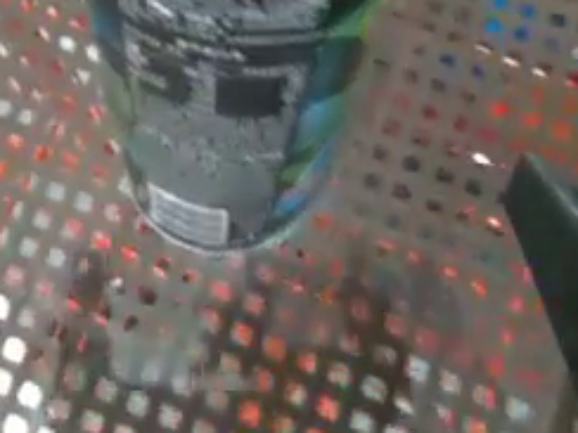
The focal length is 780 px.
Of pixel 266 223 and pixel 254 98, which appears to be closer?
pixel 254 98

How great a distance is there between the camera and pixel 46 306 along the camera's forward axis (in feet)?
0.878

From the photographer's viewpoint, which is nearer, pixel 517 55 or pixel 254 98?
pixel 254 98

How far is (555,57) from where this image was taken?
0.314m

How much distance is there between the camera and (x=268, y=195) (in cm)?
23.7

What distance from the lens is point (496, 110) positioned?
12.15 inches

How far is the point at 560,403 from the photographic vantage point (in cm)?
27.4

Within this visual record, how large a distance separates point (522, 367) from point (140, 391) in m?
0.128

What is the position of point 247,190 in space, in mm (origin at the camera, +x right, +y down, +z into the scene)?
(-12, -8, 229)

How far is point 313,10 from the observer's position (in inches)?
6.13

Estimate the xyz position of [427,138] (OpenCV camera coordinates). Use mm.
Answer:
(50, -29, 304)

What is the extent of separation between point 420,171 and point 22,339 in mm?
156

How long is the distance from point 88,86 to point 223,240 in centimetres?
8.3

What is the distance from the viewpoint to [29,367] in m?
0.262

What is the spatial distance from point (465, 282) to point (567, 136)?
68 millimetres

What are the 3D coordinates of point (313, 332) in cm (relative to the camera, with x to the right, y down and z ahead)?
(0.8, 4.0, 27.7)

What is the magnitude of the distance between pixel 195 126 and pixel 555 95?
6.60 inches

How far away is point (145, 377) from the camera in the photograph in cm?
26.6

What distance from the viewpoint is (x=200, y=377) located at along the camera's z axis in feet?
0.879

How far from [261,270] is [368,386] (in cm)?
5.3

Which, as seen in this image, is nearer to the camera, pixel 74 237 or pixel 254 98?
pixel 254 98
